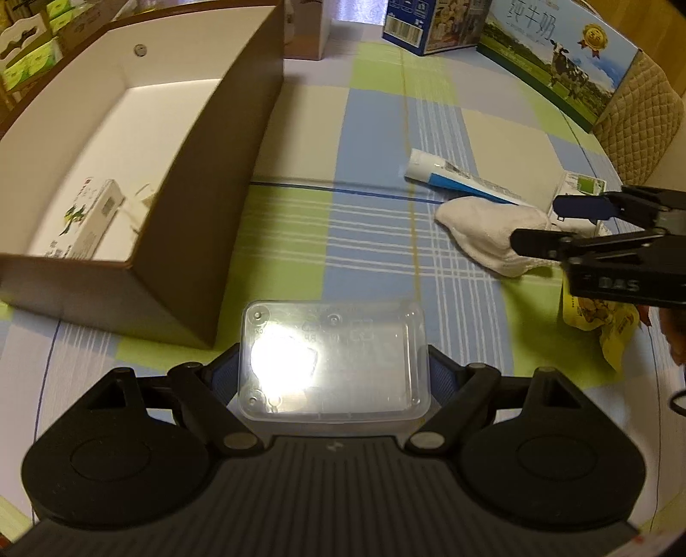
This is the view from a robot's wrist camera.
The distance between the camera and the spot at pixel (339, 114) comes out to 0.32 m.
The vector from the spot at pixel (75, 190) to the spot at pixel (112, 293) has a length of 0.24 m.
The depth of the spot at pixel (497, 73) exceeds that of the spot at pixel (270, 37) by 0.20 m.
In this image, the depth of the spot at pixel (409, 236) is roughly 0.25 m.
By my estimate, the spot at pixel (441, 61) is 0.42 m from the camera.
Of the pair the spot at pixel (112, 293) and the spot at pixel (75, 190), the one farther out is the spot at pixel (75, 190).
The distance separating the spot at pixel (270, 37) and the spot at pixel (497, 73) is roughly 0.42 m.
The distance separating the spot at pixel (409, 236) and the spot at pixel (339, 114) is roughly 0.17 m.
